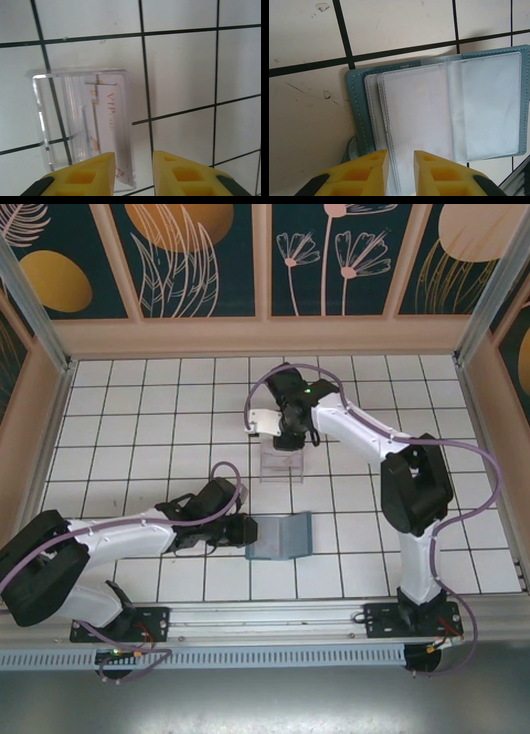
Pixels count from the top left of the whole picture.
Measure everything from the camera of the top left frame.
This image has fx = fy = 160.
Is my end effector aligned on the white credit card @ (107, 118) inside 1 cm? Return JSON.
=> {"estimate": false}
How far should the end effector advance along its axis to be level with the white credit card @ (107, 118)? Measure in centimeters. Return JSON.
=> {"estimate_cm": 4.2}
